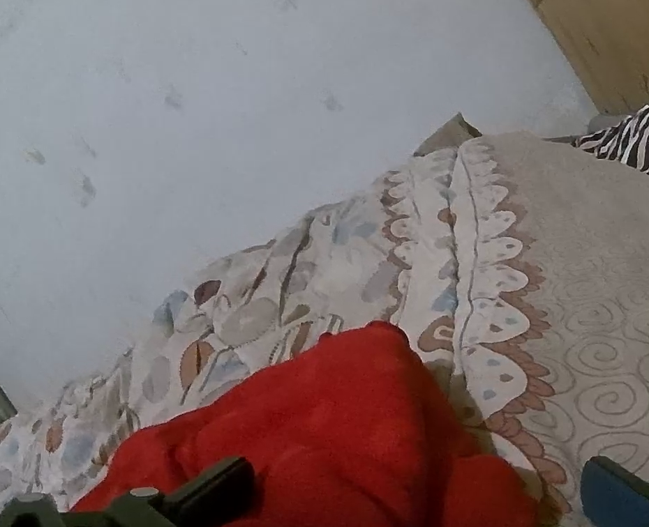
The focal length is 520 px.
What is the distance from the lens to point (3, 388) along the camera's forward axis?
1827 mm

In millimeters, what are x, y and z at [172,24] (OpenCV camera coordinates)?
(-486, -739, 1441)

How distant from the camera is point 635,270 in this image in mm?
219

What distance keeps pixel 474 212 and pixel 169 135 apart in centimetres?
128.3

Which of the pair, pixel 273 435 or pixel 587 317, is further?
pixel 587 317

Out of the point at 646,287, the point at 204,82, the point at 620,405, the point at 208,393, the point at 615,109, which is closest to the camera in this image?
the point at 620,405

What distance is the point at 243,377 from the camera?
0.459m

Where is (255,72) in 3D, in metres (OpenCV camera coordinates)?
(-0.213, -0.551, 1.431)

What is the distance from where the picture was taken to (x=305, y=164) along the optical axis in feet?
4.778

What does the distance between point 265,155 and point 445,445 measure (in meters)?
1.402

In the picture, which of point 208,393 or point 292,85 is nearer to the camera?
point 208,393

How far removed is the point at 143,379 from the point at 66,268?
4.069 feet

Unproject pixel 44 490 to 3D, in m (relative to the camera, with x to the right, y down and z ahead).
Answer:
(-0.397, 0.284, 0.590)

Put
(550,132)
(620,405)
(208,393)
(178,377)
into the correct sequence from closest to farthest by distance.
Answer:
(620,405) < (208,393) < (178,377) < (550,132)

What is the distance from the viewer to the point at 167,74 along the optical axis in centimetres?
147.4

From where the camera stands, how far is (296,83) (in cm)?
141.7

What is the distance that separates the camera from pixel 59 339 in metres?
1.720

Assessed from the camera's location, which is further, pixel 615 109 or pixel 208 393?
pixel 615 109

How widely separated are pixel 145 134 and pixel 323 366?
4.990 feet

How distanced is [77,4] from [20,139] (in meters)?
0.495

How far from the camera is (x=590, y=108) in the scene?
1.278 m

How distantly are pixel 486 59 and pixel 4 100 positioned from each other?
1626 millimetres

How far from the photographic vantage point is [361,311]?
437 millimetres
